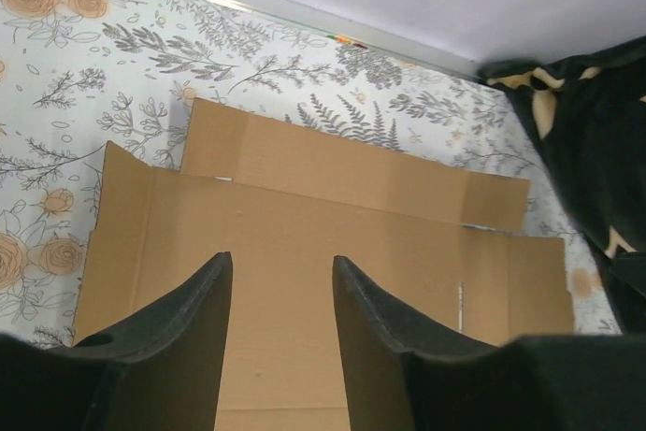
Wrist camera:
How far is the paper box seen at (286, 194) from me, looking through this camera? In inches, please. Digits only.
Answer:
14.1
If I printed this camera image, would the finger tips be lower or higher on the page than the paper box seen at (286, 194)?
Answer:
lower
